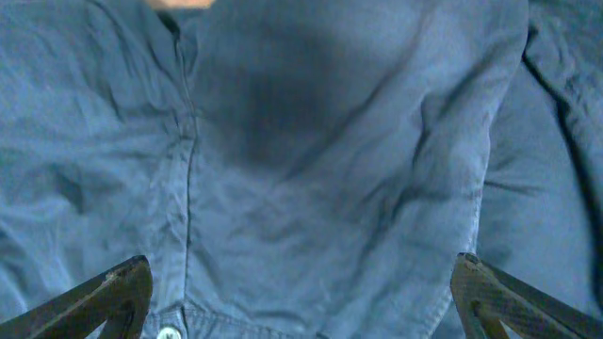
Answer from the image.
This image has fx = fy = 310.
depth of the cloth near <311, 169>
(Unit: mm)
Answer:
About 265 millimetres
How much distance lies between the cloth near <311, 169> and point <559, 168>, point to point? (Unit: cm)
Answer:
About 20.4 centimetres
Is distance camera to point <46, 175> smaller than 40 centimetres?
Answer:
Yes
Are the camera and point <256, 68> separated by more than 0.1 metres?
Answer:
Yes
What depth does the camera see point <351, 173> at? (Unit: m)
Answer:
About 0.258 metres
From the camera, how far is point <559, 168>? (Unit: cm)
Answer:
About 24.8 centimetres
